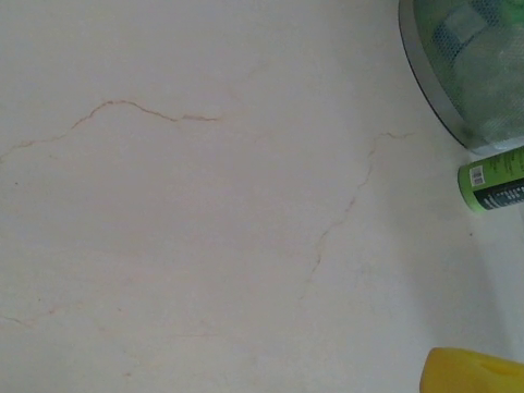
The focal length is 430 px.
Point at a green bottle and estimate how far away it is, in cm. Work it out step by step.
Pixel: (511, 177)
Edge pixels: (499, 154), (514, 203)
Apparent span = √((514 - 499)² + (203 - 154)²) = 51 px
Physical span ≈ 4.7 cm
Distance = focal length × physical span / apparent span = 430 × 4.7 / 51 = 39.6 cm
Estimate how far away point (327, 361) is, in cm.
25.1
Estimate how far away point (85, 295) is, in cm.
18.2
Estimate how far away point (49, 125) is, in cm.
19.3
